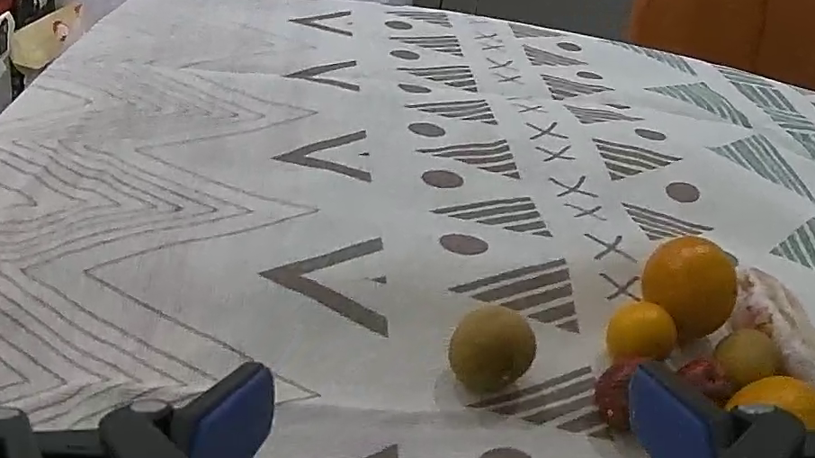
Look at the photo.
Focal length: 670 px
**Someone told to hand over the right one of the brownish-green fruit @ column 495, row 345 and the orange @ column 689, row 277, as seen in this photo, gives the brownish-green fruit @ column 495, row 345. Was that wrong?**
yes

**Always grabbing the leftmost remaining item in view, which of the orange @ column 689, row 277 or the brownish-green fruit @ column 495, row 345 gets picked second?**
the orange

